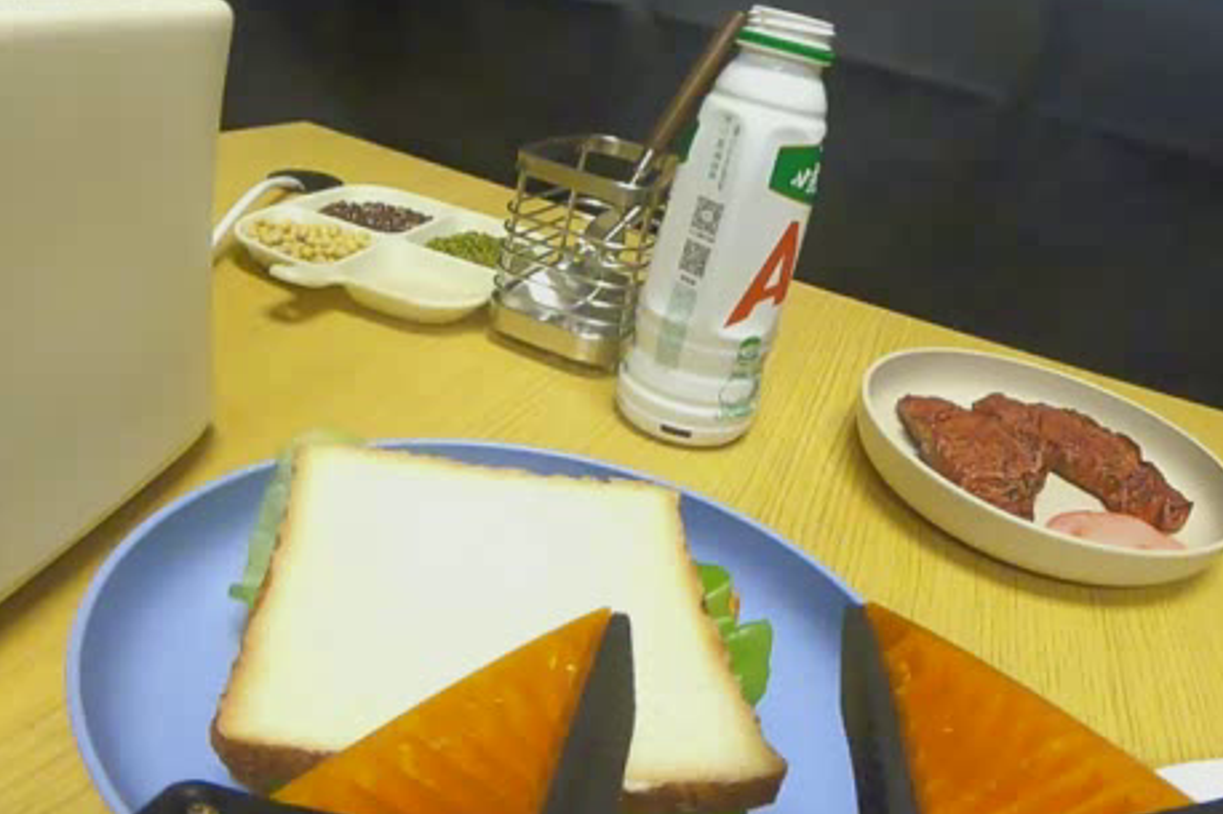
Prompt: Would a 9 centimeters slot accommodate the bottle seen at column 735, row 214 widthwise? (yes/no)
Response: yes

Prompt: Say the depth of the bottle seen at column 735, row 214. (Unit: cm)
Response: around 34 centimeters

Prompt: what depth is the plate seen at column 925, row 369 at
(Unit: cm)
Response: around 48 centimeters

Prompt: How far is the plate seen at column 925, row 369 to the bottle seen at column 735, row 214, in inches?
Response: around 8 inches

